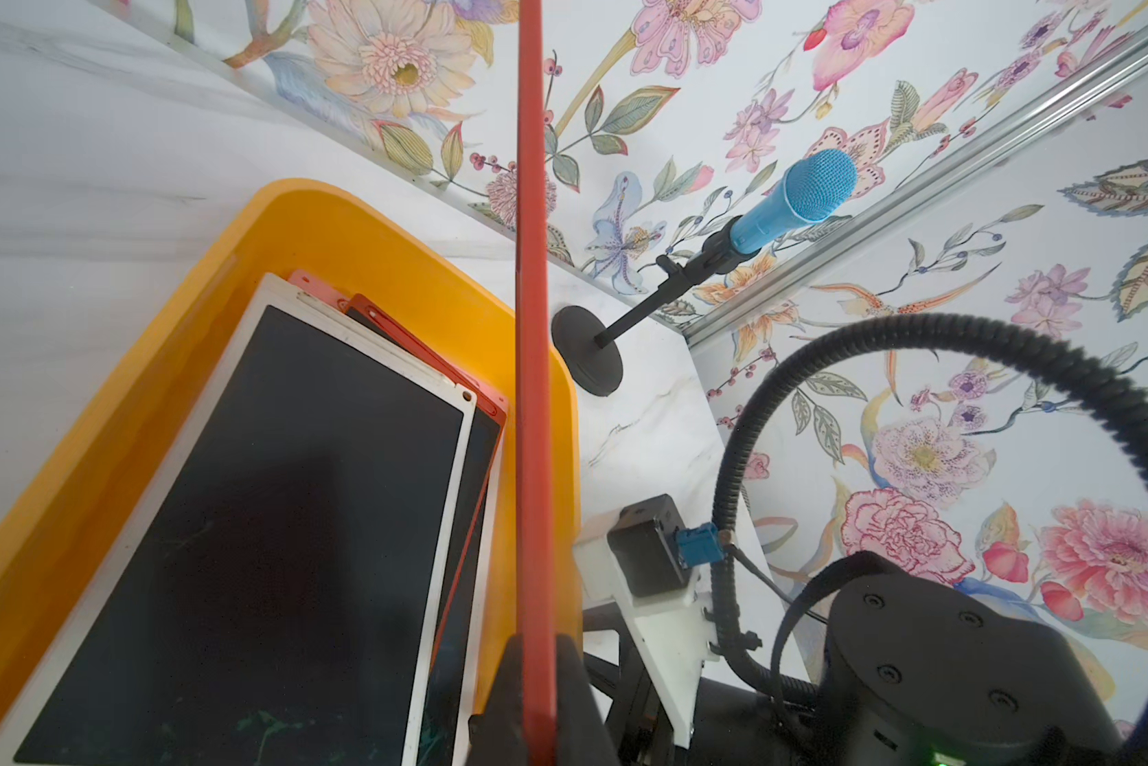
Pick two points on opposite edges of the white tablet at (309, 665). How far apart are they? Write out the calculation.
Actual span ≈ 15.1 cm
Edges: (111, 547), (419, 731)
Apparent span = √((419 − 111)² + (731 − 547)²) = 359 px
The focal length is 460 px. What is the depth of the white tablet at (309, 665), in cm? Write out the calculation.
Depth = focal length × actual span ÷ apparent span = 460 × 15.1 ÷ 359 = 19.3 cm
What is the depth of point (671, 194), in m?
0.605
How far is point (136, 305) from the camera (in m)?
0.249
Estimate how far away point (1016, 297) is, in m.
0.593
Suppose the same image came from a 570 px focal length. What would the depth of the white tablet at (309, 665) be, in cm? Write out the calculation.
Depth = focal length × actual span ÷ apparent span = 570 × 15.1 ÷ 359 = 24.0 cm
